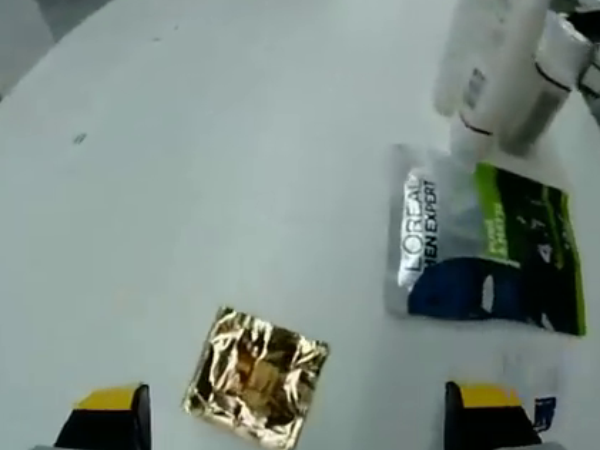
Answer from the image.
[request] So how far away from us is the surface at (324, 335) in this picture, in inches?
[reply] 5.8 in
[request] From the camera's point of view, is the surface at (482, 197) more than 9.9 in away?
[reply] No
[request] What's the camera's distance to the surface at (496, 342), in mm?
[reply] 137 mm
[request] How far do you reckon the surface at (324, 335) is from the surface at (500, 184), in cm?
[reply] 16.4 cm
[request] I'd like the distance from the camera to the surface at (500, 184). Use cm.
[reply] 18.3 cm
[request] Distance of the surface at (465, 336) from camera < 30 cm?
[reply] Yes
